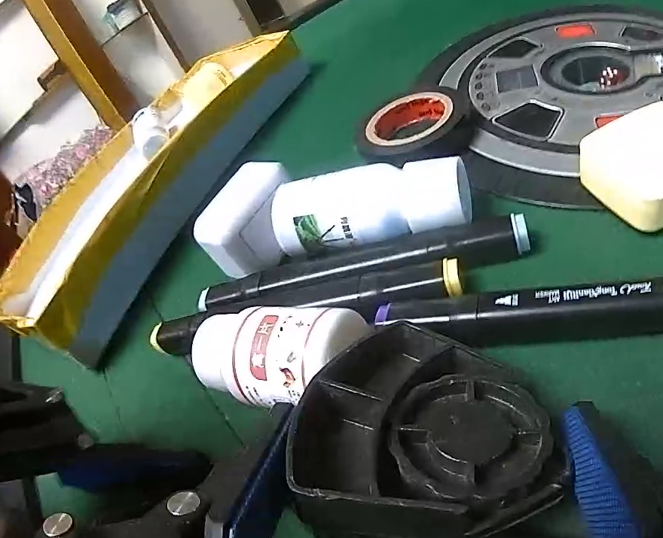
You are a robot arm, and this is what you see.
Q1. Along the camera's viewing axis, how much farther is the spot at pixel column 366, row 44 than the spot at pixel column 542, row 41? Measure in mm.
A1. ~112 millimeters

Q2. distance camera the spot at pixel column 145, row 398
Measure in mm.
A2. ~208 millimeters

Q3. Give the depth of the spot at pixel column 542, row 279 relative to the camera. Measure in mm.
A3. ~151 millimeters

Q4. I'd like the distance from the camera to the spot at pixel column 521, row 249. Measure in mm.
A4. ~157 millimeters

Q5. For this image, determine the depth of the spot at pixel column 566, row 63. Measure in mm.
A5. ~229 millimeters

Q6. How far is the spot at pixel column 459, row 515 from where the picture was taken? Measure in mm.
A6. ~81 millimeters

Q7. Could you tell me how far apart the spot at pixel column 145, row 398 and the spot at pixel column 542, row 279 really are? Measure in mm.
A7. ~185 millimeters

